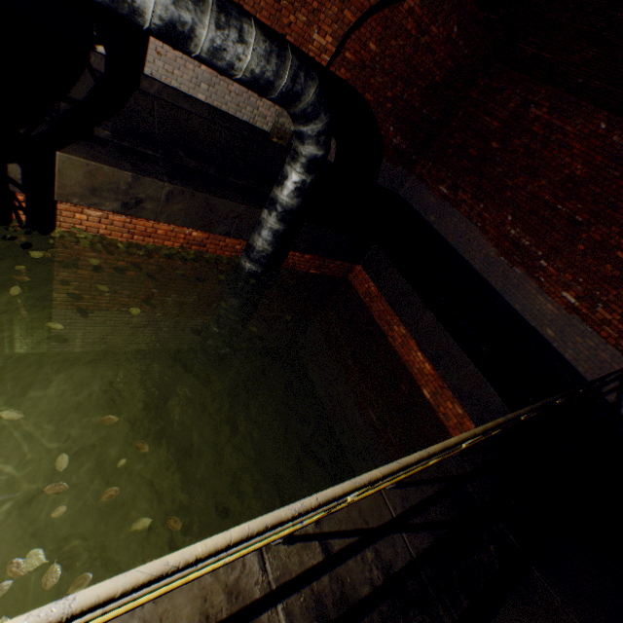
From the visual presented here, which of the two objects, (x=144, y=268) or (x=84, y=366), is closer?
(x=144, y=268)

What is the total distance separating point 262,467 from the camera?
7.62 m

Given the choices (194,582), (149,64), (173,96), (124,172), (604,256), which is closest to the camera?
(194,582)

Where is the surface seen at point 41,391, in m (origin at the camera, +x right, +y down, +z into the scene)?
(-5.29, 1.57, 6.10)

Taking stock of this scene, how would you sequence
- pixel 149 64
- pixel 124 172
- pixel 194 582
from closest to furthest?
pixel 194 582 → pixel 124 172 → pixel 149 64

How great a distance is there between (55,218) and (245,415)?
235 inches

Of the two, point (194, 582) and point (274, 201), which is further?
point (274, 201)

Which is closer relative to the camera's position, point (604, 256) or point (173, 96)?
point (173, 96)

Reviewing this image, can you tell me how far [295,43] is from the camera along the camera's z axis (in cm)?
590

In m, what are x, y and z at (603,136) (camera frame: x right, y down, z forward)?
(5.82, -3.49, 6.22)

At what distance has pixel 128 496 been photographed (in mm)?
5969

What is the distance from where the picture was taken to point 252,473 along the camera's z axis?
740cm

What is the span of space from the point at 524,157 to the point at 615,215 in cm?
235

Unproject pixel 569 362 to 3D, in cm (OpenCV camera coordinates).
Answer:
(535, 106, 645)

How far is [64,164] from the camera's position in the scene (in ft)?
13.1

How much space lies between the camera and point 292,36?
19.0 ft

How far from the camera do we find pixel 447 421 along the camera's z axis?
612 cm

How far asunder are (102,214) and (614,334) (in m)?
9.22

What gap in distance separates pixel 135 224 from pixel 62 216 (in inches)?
36.2

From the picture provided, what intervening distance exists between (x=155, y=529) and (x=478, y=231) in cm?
962

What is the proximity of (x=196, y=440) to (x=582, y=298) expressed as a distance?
8927 mm

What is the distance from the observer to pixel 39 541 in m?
4.98

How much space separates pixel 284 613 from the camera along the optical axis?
75.4 inches
